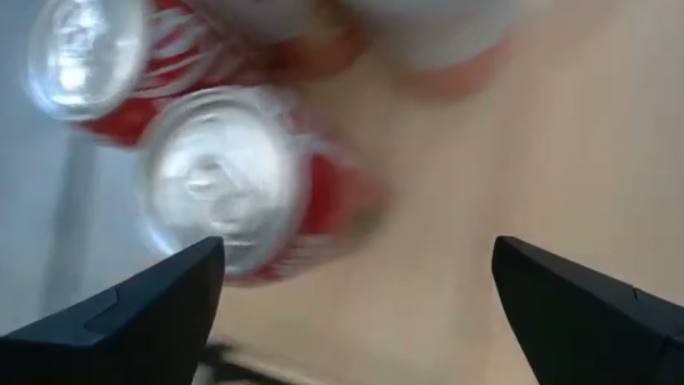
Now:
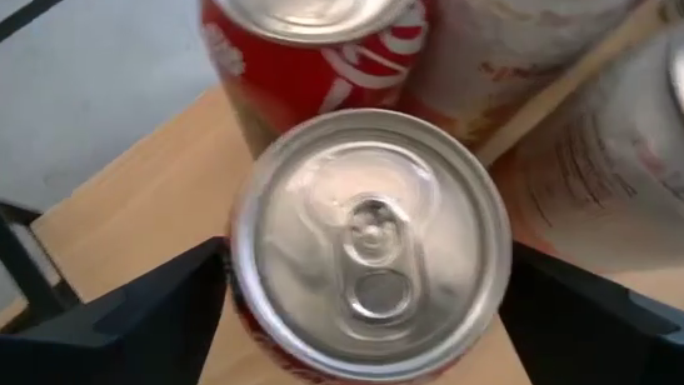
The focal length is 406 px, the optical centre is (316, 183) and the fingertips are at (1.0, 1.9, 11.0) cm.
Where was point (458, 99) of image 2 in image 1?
[286, 23]
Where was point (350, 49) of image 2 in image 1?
[145, 80]
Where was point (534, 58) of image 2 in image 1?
out of view
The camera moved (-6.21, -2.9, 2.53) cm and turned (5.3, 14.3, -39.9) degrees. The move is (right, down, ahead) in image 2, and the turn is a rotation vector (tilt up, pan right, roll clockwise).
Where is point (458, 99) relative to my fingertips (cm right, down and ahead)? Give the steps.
In image 1: (286, 23)
Lens distortion: small
Without the rotation = (286, 23) rotated by (-5.3, -14.3, 39.9) degrees = (289, 44)
Parallax in x = 289 - 458 = -169 px
Pixels from centre = 289 - 316 = -27 px
Depth = (focal length * move right - pixels from centre * move ahead) / parallax = (406 * (-6.21) - (-27) * 2.53) / (-169) = (-2521.26 - (-68.31)) / (-169) = -2452.95 / (-169) = 14.5 cm
Right of the camera = (x - centre x) * depth / focal length = (458 - 316) * 14.5 / 406 = 5.1 cm
Down from the camera = (y - centre y) * depth / focal length = (99 - 183) * 14.5 / 406 = -3.0 cm
Offset = (right, down, depth) - fingertips = (5.1, -3.0, 14.5) - (1.0, 1.9, 11.0) = (4.1, -4.9, 3.5) cm
Would closing now pinch that exact spot? no
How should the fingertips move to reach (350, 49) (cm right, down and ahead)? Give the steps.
In image 1: (145, 80)
Lens distortion: small
Without the rotation = (145, 80) rotated by (-5.3, -14.3, 39.9) degrees = (136, -21)
Parallax in x = 136 - 350 = -214 px
Pixels from centre = 136 - 316 = -180 px
Depth = (focal length * move right - pixels from centre * move ahead) / parallax = (406 * (-6.21) - (-180) * 2.53) / (-214) = (-2521.26 - (-455.4)) / (-214) = -2065.86 / (-214) = 9.7 cm
Right of the camera = (x - centre x) * depth / focal length = (350 - 316) * 9.7 / 406 = 0.8 cm
Down from the camera = (y - centre y) * depth / focal length = (49 - 183) * 9.7 / 406 = -3.2 cm
Offset = (right, down, depth) - fingertips = (0.8, -3.2, 9.7) - (1.0, 1.9, 11.0) = (-0.2, -5.1, -1.3) cm
Would closing now pinch that exact spot? no
